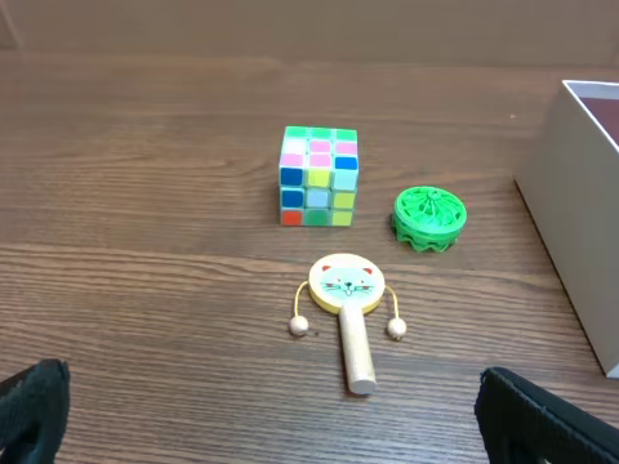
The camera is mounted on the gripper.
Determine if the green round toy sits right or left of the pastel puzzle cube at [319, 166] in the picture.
Right.

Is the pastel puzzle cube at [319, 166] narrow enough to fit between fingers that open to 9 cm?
Yep.

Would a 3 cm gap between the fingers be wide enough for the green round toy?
Nope.

